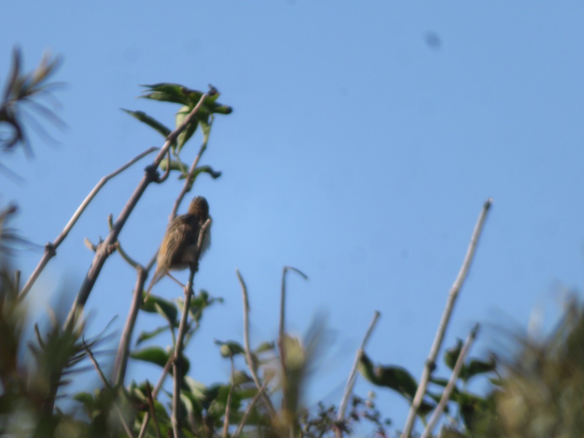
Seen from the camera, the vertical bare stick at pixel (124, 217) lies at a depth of 123.8 cm.
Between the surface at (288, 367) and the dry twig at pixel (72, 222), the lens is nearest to the surface at (288, 367).
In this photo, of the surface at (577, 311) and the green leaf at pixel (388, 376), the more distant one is the green leaf at pixel (388, 376).
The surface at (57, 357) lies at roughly 88.7 cm from the camera.
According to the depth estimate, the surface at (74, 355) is 91.0 cm from the camera.
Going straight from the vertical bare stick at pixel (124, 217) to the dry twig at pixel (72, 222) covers 5.7 cm.
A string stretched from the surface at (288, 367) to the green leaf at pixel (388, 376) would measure 34.2 cm.
